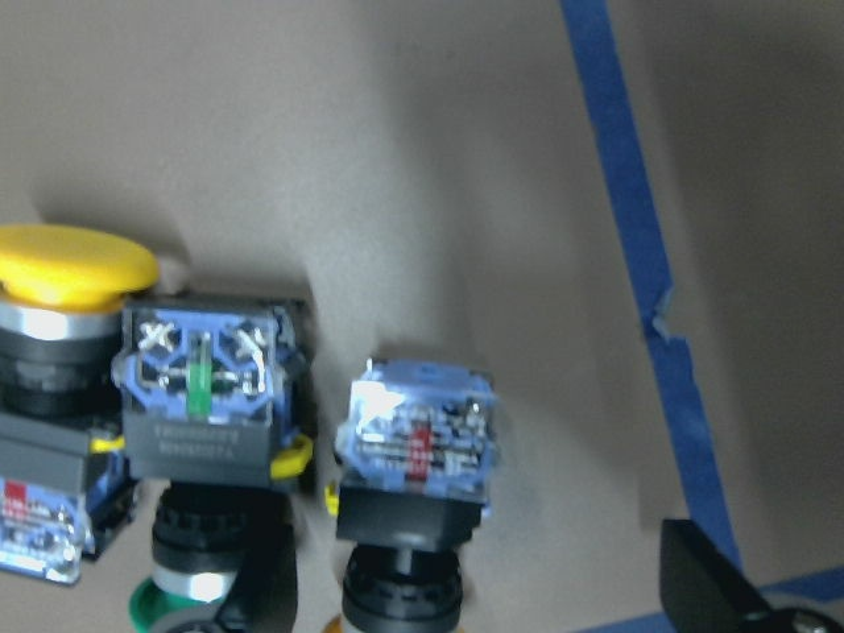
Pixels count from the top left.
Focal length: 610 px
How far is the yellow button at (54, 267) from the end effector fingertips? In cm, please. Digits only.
11.7

